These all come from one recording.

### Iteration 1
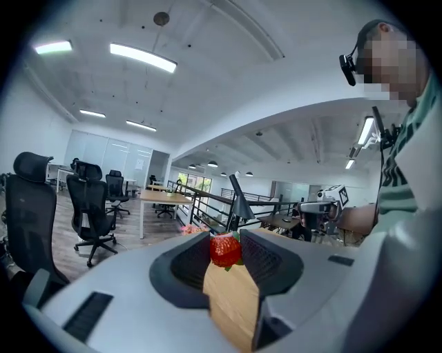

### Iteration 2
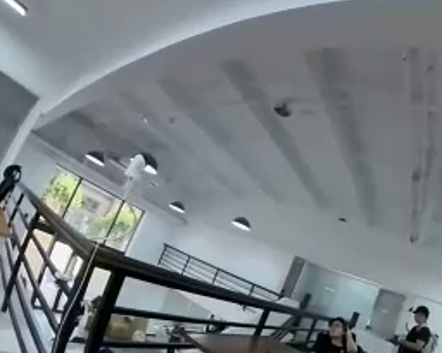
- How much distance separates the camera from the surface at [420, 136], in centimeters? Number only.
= 273
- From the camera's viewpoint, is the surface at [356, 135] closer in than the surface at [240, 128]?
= Yes
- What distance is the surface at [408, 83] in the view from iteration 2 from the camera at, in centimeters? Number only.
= 215
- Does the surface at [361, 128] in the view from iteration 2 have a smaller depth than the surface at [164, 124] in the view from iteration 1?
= Yes
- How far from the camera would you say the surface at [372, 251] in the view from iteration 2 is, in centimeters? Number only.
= 545
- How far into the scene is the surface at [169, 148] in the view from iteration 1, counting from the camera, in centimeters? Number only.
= 495
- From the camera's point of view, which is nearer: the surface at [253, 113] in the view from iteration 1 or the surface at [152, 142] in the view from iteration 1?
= surface at [253, 113] in the view from iteration 1
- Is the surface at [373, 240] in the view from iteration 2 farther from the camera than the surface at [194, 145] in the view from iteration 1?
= Yes
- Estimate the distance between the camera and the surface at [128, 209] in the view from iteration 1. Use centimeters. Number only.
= 239
